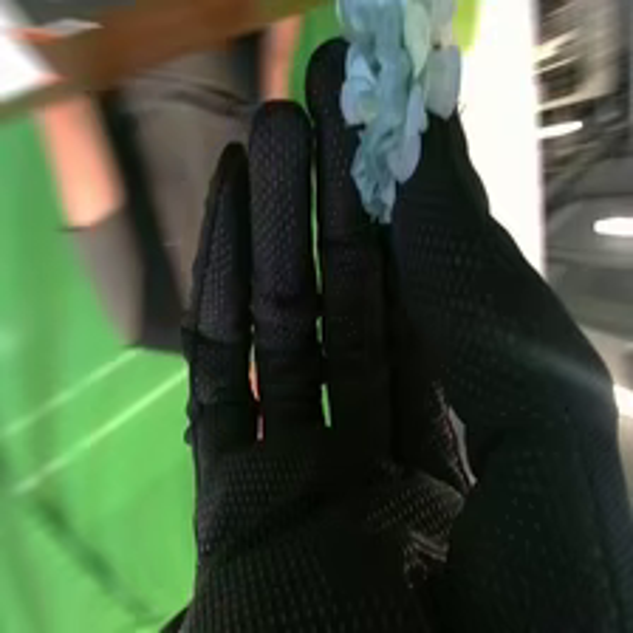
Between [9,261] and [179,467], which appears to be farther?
[179,467]

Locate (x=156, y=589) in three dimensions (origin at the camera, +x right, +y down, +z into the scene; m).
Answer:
(-0.680, 0.646, 1.323)

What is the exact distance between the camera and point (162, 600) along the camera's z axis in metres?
1.33

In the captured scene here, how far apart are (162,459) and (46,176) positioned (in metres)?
0.70

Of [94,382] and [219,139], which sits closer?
[219,139]

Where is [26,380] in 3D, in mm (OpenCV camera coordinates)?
(-995, 126, 1076)

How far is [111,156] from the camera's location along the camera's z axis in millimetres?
643

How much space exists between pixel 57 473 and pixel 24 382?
212 mm

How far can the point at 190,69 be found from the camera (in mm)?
684

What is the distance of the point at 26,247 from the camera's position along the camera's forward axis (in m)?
1.05

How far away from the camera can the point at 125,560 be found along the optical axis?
126.5 cm

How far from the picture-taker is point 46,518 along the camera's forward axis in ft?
3.72

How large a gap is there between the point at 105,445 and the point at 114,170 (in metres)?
0.82

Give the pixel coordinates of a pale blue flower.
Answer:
(399,100)

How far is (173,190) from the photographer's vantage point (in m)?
0.71

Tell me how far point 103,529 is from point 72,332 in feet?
1.46

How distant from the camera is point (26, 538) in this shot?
111.1 centimetres
